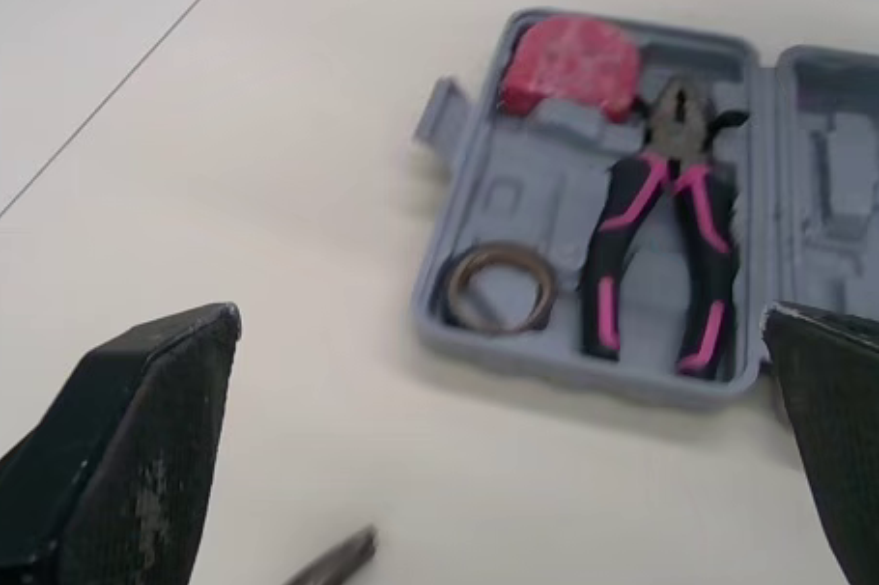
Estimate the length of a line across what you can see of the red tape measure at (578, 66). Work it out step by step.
Real size ≈ 5.8 cm
Opposite edges: (510, 62), (639, 71)
Size in the image = sqrt((639 - 510)^2 + (71 - 62)^2) = 129 px
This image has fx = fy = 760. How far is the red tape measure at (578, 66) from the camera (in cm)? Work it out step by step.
Depth = focal length * real size / size in the image = 760 * 5.8 / 129 = 34.2 cm
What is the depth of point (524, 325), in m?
0.270
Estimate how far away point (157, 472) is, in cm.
7.1
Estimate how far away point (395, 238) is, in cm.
30.7
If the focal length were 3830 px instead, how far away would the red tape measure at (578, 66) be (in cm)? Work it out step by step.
Depth = focal length * real size / size in the image = 3830 * 5.8 / 129 = 172.2 cm
